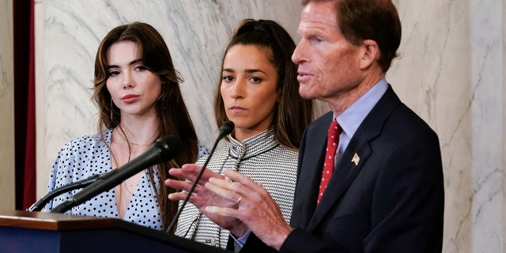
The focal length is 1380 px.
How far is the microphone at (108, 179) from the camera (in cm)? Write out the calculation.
Edge pixels: (52, 209), (180, 144)
Real size across the view ≈ 37.5 cm
Size in pixels = √((180 − 52)² + (209 − 144)²) = 144 px
Distance from the camera = focal length × real size ÷ size in pixels = 1380 × 37.5 ÷ 144 = 359.4 cm
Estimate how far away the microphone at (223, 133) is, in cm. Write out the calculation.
Edge pixels: (232, 121), (165, 232)
Real size across the view ≈ 36.5 cm
Size in pixels = √((232 − 165)² + (232 − 121)²) = 130 px
Distance from the camera = focal length × real size ÷ size in pixels = 1380 × 36.5 ÷ 130 = 387.5 cm
